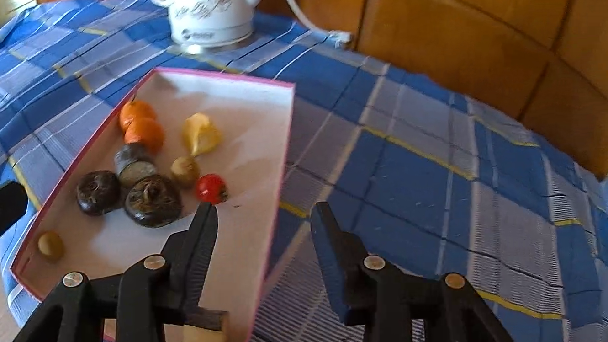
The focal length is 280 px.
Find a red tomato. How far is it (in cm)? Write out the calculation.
Position in the image: (209, 186)
Edge pixels: (195, 193), (226, 185)
Size in pixels = sqrt((226 - 195)^2 + (193 - 185)^2) = 32 px
Physical size ≈ 2.6 cm
Depth = focal length * physical size / size in pixels = 280 * 2.6 / 32 = 22.8 cm
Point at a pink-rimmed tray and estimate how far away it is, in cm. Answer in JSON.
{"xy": [252, 110], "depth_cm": 33.4}
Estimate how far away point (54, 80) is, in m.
0.37
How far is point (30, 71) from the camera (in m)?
0.41
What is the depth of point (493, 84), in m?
0.41
